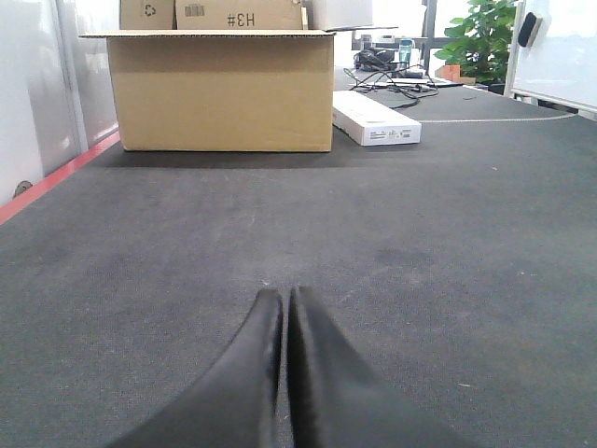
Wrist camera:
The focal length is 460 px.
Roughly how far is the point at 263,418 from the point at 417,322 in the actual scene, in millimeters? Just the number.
387
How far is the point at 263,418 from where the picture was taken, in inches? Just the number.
2.5
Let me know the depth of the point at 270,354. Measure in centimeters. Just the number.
8.5
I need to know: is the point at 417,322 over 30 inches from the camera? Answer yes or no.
no
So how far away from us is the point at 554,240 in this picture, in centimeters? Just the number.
58.3
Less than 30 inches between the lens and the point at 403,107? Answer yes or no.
no
